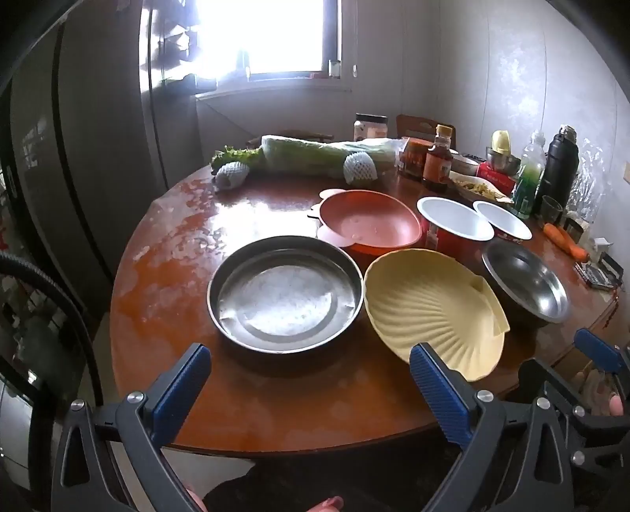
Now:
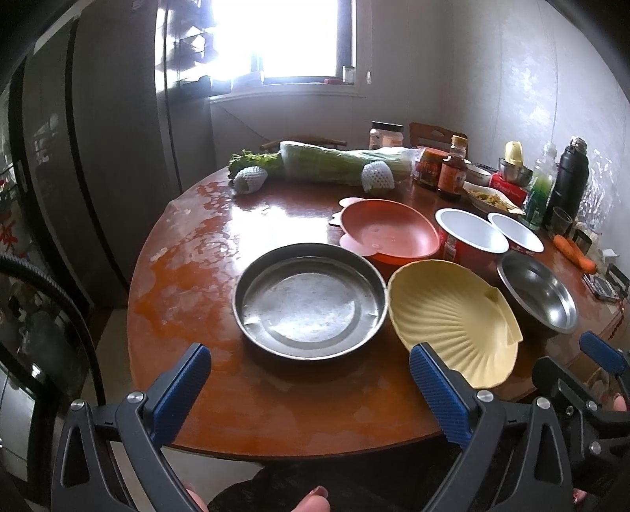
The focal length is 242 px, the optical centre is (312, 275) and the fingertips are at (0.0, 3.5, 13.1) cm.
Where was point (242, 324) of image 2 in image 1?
[217, 319]
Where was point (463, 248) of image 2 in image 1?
[446, 237]
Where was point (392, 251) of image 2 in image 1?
[372, 242]
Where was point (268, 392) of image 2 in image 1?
[243, 388]
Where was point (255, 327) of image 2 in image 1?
[231, 321]
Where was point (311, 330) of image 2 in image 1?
[287, 323]
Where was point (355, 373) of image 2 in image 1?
[332, 367]
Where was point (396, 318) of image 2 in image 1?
[372, 309]
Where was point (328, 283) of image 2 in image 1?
[305, 275]
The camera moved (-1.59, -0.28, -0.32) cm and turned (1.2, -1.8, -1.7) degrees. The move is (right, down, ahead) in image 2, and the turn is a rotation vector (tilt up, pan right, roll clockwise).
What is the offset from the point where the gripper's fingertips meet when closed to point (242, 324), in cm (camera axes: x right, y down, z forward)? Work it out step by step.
In image 1: (217, 319)
Lens distortion: too large to triangulate
Estimated depth ≈ 19.3 cm
Right of the camera ≈ -5.8 cm
Down from the camera ≈ 4.1 cm
Offset = (right, down, depth) - fingertips = (-5.8, 4.1, 19.3) - (0.0, 3.5, 13.1) = (-5.8, 0.6, 6.2) cm
Between the fingers? no
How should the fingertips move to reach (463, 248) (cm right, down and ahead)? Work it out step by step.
In image 1: (446, 237)
Lens distortion: too large to triangulate
Estimated depth ≈ 24.3 cm
Right of the camera ≈ 17.7 cm
Down from the camera ≈ -3.1 cm
Offset = (right, down, depth) - fingertips = (17.7, -3.1, 24.3) - (0.0, 3.5, 13.1) = (17.7, -6.6, 11.2) cm
Between the fingers? no
